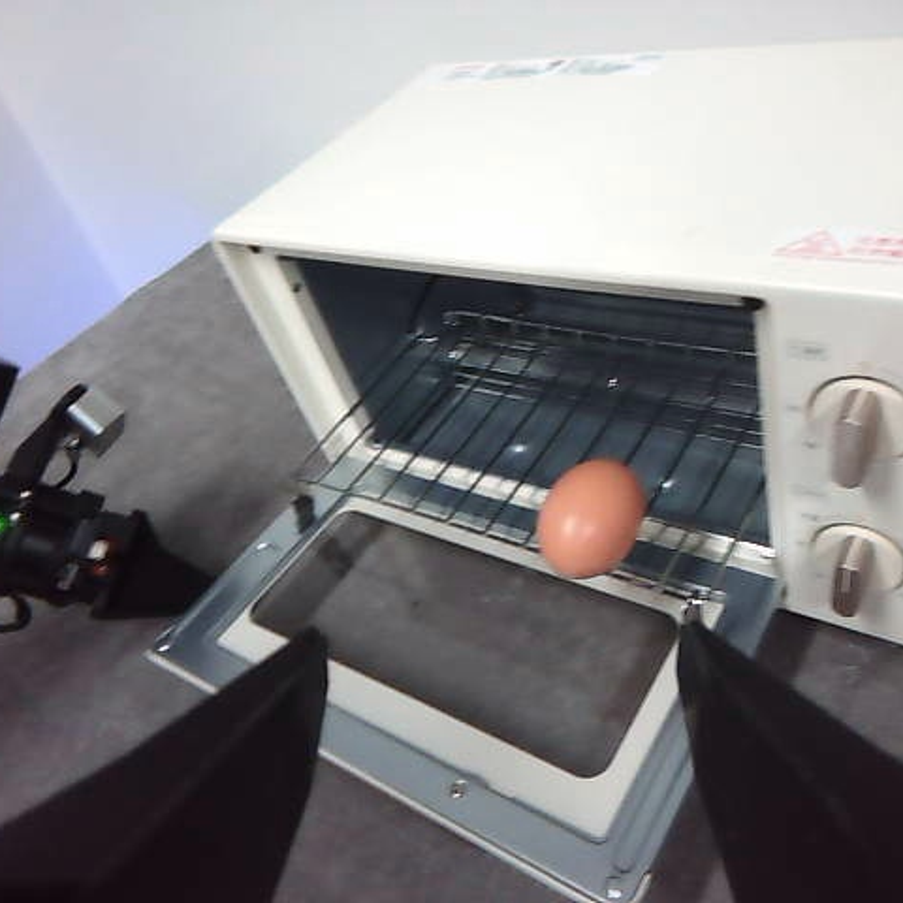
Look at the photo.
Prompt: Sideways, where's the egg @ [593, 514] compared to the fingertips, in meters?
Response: Right 0.04 meters.

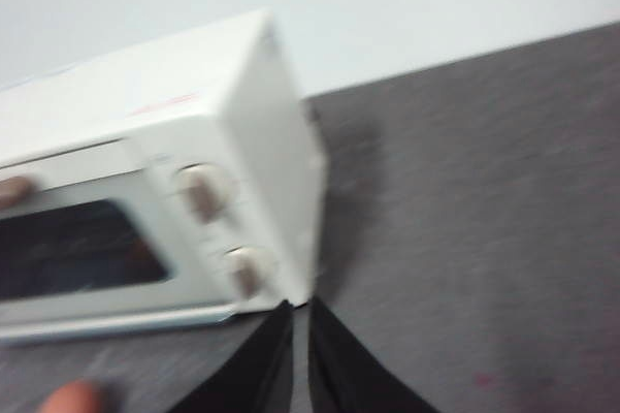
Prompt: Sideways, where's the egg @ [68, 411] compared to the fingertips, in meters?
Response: Left 0.17 meters.

